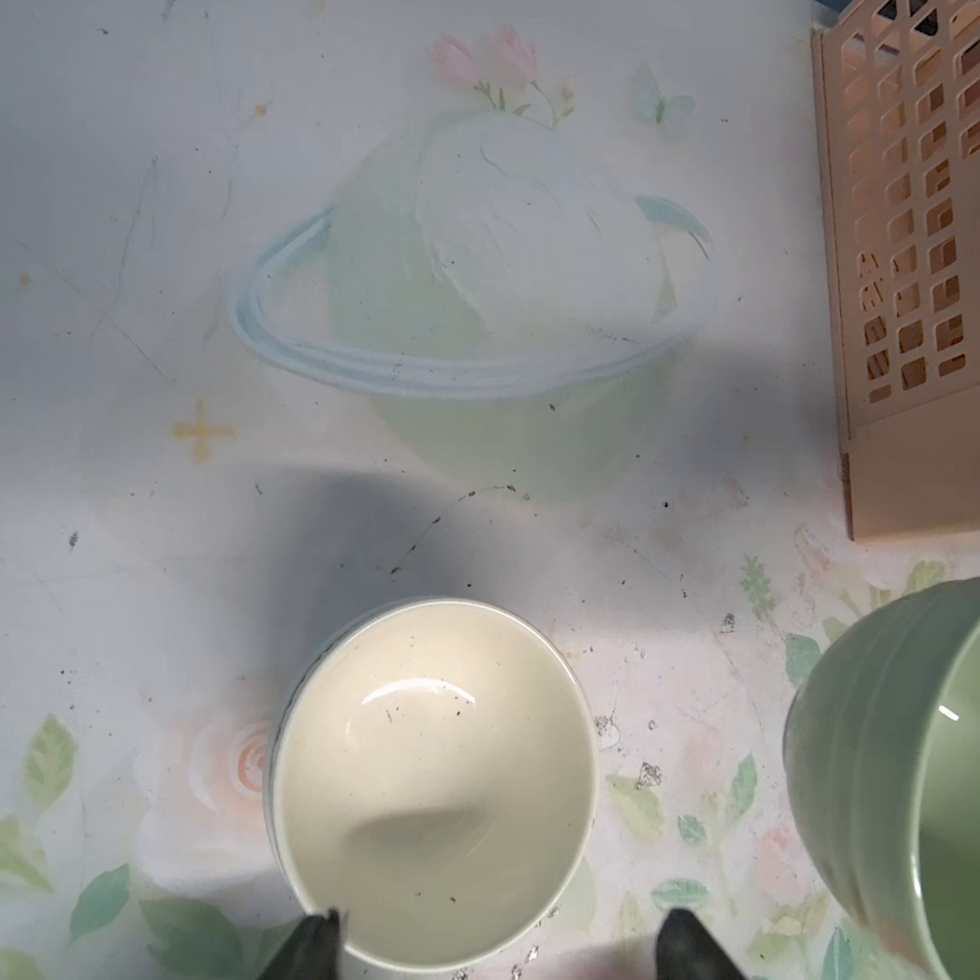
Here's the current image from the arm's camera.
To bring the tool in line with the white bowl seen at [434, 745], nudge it left.
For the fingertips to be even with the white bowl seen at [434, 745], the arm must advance 14.9 cm.
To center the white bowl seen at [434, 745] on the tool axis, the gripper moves 2.8 cm to the left and 10.0 cm down.
